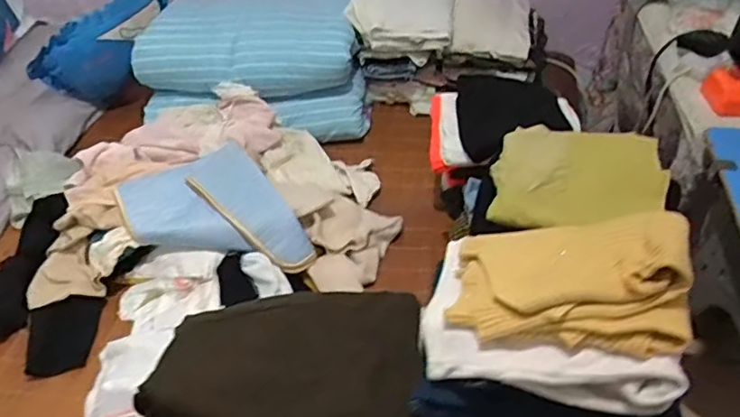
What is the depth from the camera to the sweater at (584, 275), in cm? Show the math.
Opposite edges: (445, 311), (690, 290)
Real size across the line of sight ≈ 29.5 cm
Size in pixels = √((690 − 445)² + (311 − 290)²) = 246 px
Focal length ≈ 560 px
Distance = focal length × real size ÷ size in pixels = 560 × 29.5 ÷ 246 = 67.2 cm
